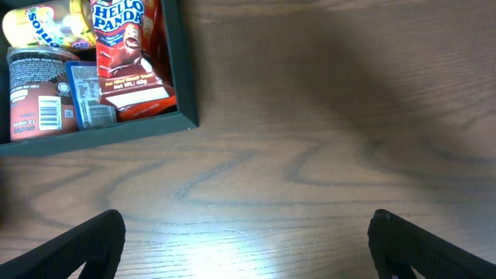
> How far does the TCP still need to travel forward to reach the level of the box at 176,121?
175 mm
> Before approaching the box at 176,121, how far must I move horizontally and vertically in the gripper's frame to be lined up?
Left 74 mm, then down 22 mm
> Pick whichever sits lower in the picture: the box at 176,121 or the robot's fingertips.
The robot's fingertips
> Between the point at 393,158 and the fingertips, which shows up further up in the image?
The point at 393,158
